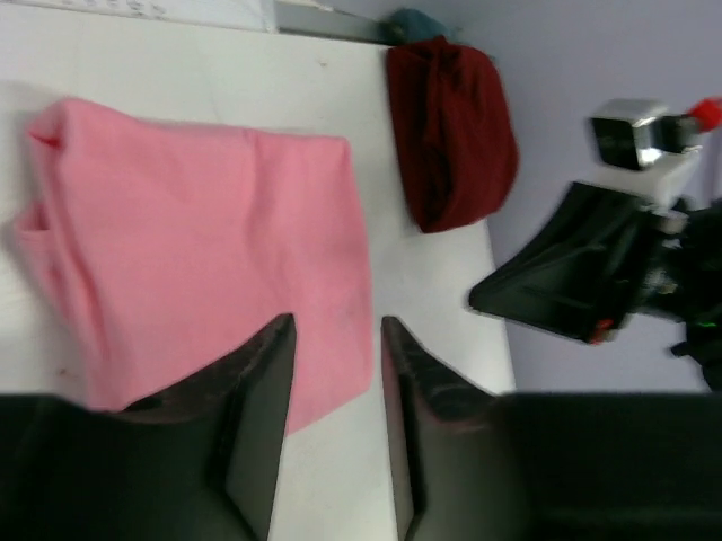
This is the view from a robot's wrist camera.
* **depth at the dark red t-shirt at (451, 135):** 44.1 cm
* **point (501, 25) depth from viewpoint:** 63.6 cm
* **range point (681, 58) to point (522, 386):** 54.7 cm
